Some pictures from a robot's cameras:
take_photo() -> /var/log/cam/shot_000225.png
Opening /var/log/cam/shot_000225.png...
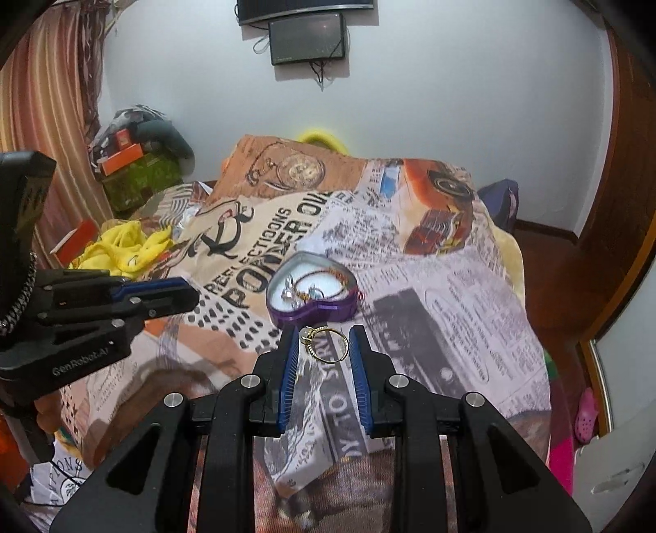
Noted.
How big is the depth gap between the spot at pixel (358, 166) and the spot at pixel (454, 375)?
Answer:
~546 millimetres
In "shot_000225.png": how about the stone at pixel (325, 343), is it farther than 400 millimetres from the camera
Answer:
No
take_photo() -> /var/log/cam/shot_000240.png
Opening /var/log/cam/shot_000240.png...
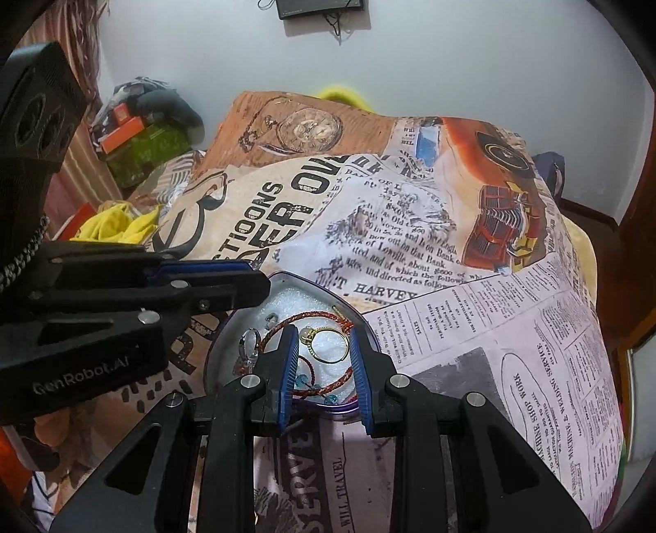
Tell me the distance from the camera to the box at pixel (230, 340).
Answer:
~142 millimetres
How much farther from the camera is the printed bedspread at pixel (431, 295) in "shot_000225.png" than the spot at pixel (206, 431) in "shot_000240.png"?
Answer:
214 millimetres
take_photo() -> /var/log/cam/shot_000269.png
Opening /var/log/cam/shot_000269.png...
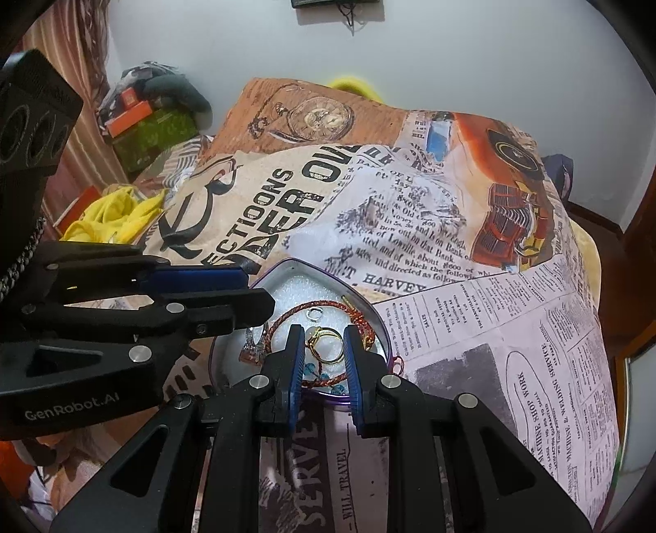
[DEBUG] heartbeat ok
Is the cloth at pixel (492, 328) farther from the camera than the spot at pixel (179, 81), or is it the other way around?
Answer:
The spot at pixel (179, 81)
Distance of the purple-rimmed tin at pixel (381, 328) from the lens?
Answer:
~128 millimetres
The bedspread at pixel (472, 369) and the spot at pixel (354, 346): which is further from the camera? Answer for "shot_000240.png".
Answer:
The bedspread at pixel (472, 369)
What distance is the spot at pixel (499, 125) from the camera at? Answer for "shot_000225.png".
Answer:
~979 millimetres
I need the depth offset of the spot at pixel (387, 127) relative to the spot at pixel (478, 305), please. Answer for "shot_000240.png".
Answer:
~361 millimetres
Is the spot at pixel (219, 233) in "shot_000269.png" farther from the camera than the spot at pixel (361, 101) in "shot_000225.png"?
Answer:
No
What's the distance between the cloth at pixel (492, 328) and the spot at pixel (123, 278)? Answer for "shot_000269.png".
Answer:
~220 millimetres
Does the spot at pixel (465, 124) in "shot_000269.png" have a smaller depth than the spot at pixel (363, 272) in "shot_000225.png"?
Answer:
No
